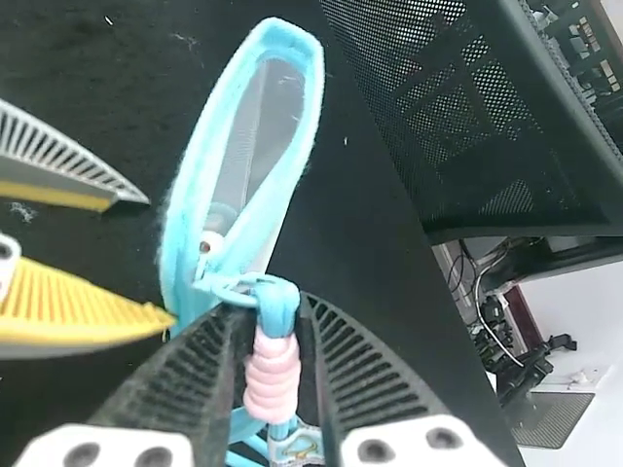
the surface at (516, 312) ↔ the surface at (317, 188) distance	123.8 cm
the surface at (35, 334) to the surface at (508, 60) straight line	42.4 cm
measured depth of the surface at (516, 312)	142.4 cm
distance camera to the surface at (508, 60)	40.4 cm
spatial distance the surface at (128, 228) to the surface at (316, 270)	16.3 cm
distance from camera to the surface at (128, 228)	31.8 cm
